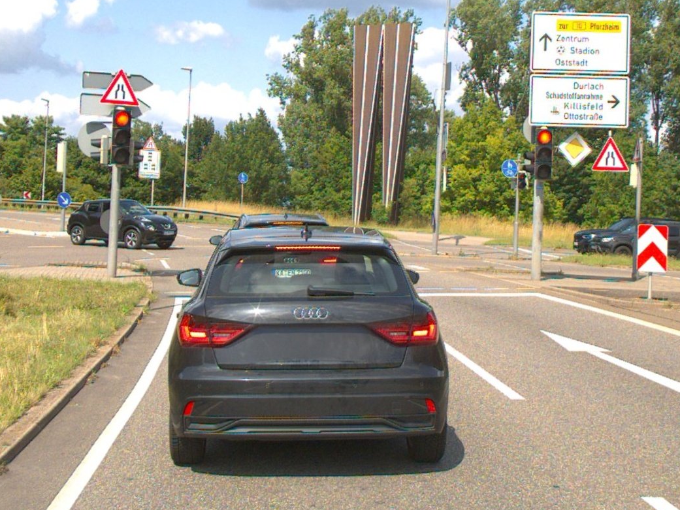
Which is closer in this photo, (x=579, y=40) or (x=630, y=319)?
(x=630, y=319)

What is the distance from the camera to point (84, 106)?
73.1 feet

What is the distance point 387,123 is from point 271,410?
59024mm

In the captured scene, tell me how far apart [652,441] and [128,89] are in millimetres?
17010

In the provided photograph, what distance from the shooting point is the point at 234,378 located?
243 inches

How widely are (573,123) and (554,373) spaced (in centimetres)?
1446

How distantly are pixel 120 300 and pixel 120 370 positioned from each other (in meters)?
6.24

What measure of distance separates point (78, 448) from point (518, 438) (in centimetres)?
297

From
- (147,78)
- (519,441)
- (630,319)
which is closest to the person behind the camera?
(519,441)

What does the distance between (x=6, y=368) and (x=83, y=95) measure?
14.3m

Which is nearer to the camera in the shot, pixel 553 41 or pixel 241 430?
pixel 241 430

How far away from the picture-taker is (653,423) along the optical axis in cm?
805

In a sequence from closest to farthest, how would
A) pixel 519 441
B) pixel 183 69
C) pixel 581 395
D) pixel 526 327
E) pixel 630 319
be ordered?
pixel 519 441 → pixel 581 395 → pixel 526 327 → pixel 630 319 → pixel 183 69

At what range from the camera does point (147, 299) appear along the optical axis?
1741 cm

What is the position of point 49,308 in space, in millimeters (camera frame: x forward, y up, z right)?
(14386, -700, -3974)

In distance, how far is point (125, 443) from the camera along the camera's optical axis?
7.13m

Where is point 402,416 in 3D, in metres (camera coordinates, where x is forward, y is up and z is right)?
(6.06, -0.88, 0.36)

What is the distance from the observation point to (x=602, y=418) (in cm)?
806

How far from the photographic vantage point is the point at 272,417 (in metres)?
6.11

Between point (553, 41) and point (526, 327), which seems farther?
point (553, 41)

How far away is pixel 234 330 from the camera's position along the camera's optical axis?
613 centimetres

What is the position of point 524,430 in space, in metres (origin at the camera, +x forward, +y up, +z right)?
(7.62, -1.20, 1.32)

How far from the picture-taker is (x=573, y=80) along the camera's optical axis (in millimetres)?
23932
